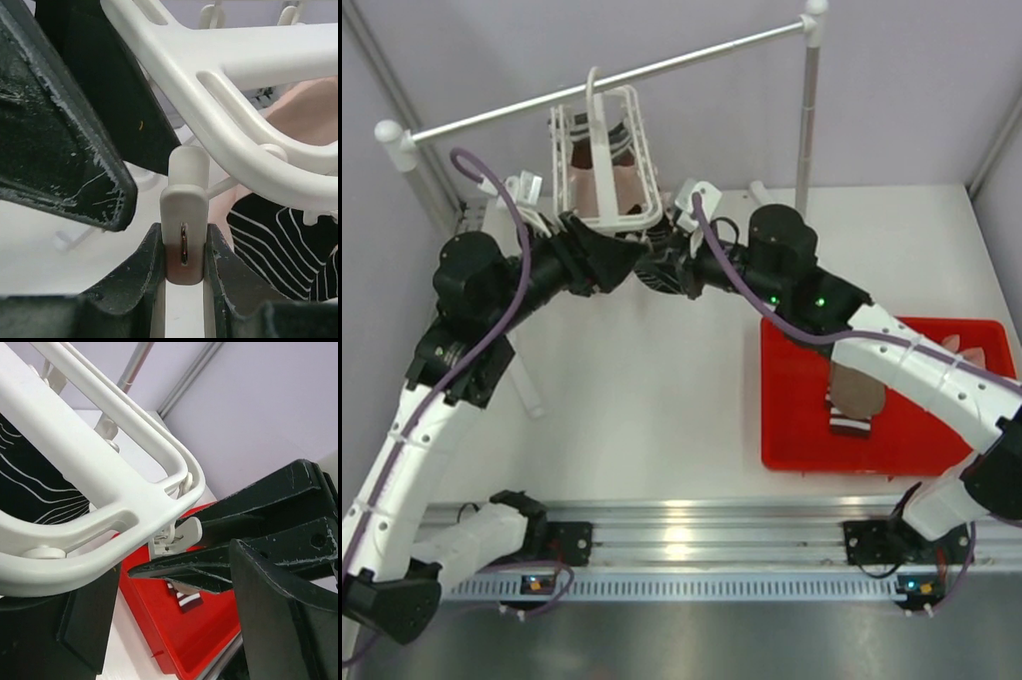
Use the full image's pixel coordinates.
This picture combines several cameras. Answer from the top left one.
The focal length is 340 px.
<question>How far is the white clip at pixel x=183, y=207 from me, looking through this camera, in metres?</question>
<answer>0.107m</answer>
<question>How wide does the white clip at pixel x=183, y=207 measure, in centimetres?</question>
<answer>1.5cm</answer>
